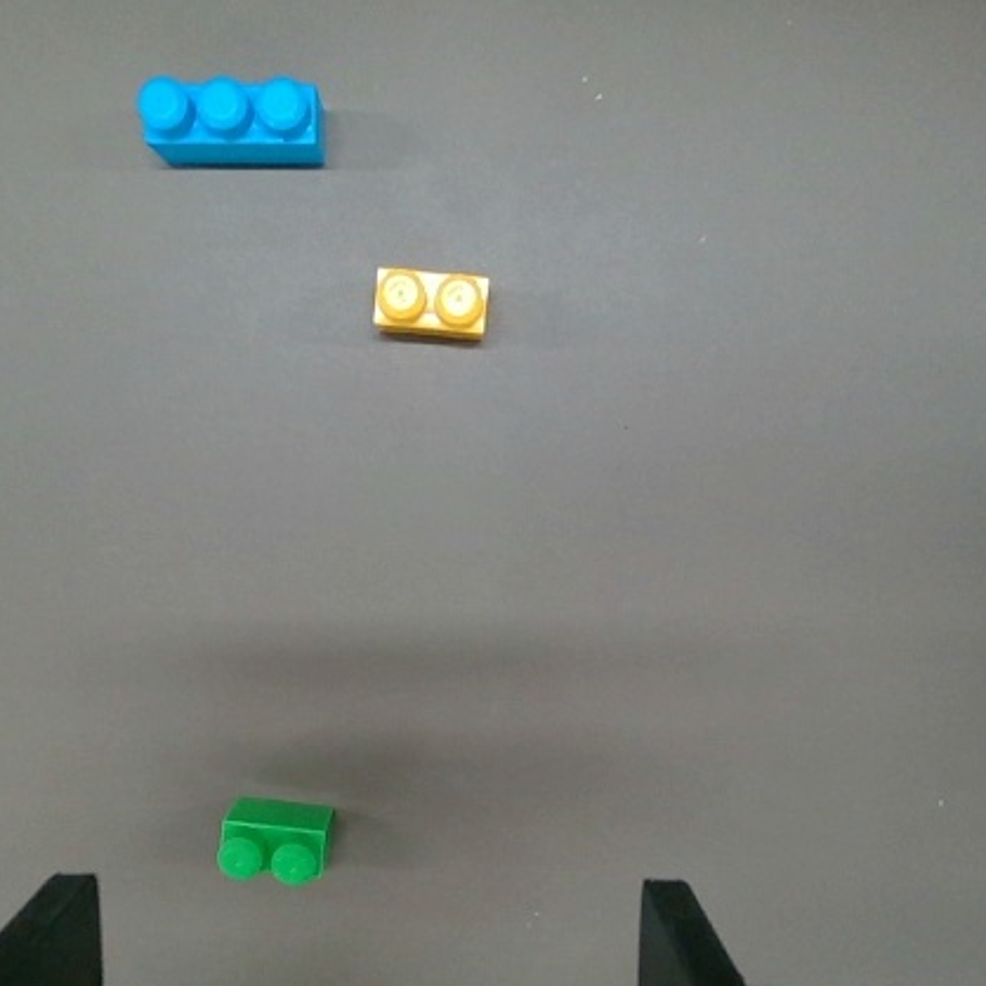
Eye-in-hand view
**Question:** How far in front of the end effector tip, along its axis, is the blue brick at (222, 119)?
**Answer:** 13.3 in

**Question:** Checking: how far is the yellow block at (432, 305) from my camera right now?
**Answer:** 19.6 in

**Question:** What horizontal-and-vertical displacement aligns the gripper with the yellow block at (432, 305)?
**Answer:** right: 0.4 in, then up: 6.6 in

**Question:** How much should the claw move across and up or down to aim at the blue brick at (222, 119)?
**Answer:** left: 3.9 in, then up: 10.3 in

